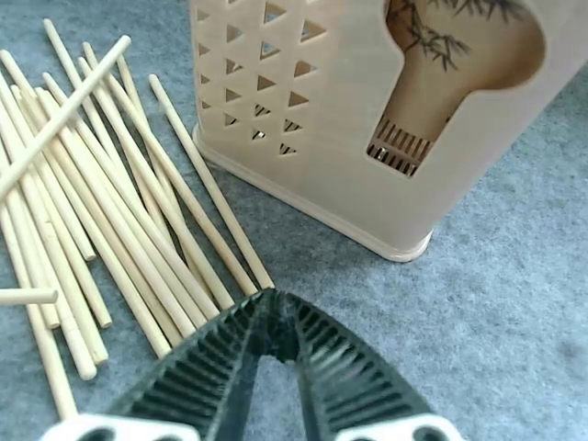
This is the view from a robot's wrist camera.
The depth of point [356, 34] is five inches.
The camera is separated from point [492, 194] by ten inches.
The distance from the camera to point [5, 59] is nine inches.
